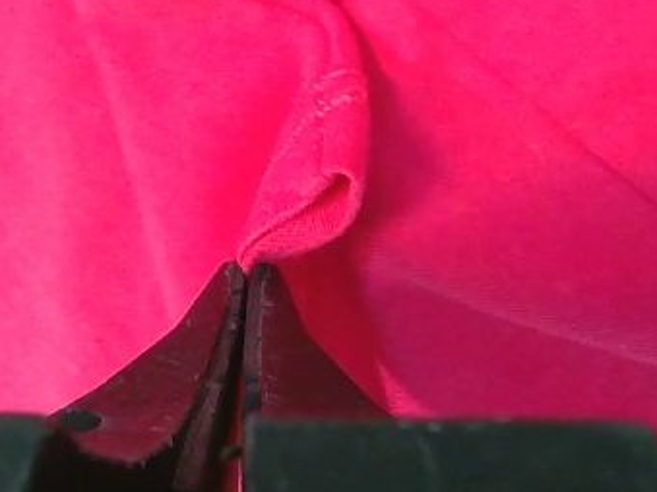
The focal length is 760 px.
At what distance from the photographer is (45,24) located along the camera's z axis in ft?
0.527

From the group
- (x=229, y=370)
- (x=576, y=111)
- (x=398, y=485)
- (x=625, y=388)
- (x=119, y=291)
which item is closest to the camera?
(x=398, y=485)

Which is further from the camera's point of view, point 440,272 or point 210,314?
point 440,272

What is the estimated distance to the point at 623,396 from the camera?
16.1 centimetres

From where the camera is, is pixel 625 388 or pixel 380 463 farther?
pixel 625 388

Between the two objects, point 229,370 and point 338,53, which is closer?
point 229,370

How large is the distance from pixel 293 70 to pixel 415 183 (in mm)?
32

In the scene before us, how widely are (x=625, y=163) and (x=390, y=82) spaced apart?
44 mm

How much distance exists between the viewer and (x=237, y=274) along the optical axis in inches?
5.32

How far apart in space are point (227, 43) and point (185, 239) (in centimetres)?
4.7

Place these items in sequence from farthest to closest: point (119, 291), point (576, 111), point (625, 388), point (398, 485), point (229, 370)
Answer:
point (119, 291), point (625, 388), point (576, 111), point (229, 370), point (398, 485)

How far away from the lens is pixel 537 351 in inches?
6.32

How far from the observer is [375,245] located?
6.11 inches

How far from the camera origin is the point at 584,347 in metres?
0.157

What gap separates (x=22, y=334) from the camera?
0.688ft

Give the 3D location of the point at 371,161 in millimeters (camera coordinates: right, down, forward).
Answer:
(8, -17, 149)

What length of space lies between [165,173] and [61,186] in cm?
3.3

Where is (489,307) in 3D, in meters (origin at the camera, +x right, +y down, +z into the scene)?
(0.032, 0.012, 0.156)

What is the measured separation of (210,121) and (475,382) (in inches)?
3.13

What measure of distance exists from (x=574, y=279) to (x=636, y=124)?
0.103 ft

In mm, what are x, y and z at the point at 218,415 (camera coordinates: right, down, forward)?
(-11, 17, 78)

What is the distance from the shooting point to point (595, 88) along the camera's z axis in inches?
5.22

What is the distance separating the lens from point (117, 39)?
0.505 ft
